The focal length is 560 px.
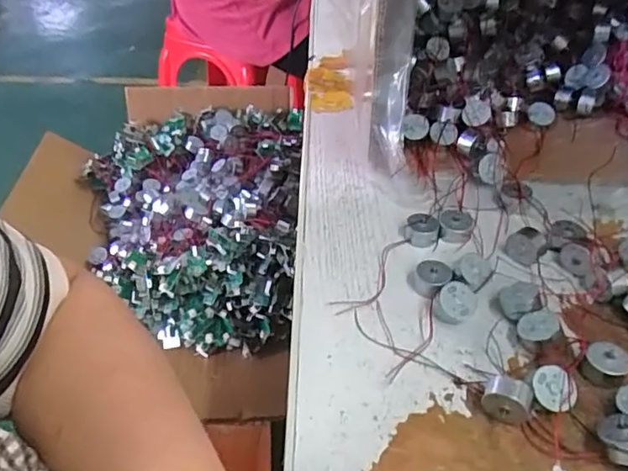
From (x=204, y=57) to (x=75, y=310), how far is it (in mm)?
1298

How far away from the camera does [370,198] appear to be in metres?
0.46

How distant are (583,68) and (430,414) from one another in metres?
0.40

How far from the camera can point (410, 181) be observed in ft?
1.53

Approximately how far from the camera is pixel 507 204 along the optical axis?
0.45m

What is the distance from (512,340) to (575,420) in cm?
5.7

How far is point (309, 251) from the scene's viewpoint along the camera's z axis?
40.9 cm

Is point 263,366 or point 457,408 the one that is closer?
point 457,408

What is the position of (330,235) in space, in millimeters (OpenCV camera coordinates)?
(12, 0, 421)

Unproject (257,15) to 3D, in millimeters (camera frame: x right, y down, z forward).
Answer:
(-135, -526, 1341)

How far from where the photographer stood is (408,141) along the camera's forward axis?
1.610 ft

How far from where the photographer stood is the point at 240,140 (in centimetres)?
78.1

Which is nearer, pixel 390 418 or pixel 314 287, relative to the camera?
pixel 390 418

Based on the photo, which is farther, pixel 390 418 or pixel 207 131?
pixel 207 131

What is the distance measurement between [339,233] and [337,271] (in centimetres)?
4.1

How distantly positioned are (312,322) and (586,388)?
0.16 meters

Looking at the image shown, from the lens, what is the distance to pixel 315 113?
0.57m

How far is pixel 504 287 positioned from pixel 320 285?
120 mm

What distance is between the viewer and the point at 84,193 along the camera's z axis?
2.619ft

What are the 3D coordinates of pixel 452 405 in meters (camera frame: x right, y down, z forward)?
(0.077, 0.094, 0.316)

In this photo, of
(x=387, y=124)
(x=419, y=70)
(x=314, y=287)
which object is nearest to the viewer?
(x=314, y=287)

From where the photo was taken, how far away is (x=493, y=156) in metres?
0.46

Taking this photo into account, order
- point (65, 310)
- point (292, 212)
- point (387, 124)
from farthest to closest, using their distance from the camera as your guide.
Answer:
point (292, 212), point (387, 124), point (65, 310)
